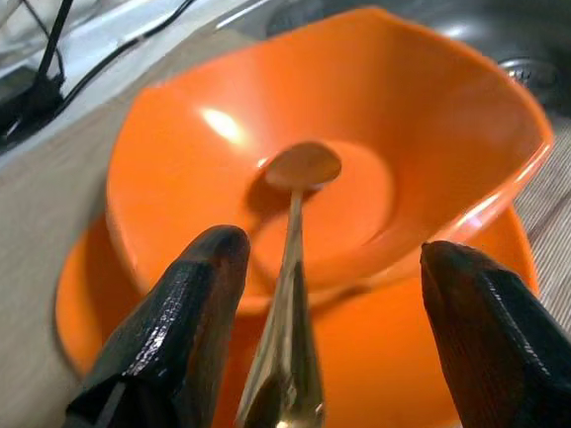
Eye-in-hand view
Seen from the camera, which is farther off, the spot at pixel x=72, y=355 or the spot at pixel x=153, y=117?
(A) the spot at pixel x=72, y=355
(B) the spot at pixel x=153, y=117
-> (B) the spot at pixel x=153, y=117
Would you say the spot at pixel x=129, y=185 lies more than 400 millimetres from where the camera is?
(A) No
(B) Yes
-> (A) No
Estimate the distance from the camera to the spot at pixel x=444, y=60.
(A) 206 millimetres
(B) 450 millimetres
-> (A) 206 millimetres
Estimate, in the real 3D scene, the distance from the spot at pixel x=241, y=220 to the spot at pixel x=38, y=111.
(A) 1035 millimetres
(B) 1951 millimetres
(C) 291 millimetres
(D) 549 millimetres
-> (C) 291 millimetres
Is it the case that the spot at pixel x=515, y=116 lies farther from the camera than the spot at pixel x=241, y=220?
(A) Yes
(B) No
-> (B) No
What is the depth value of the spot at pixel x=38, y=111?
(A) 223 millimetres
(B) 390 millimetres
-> (B) 390 millimetres
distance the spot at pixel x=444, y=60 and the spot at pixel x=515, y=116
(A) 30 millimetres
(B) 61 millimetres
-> (B) 61 millimetres
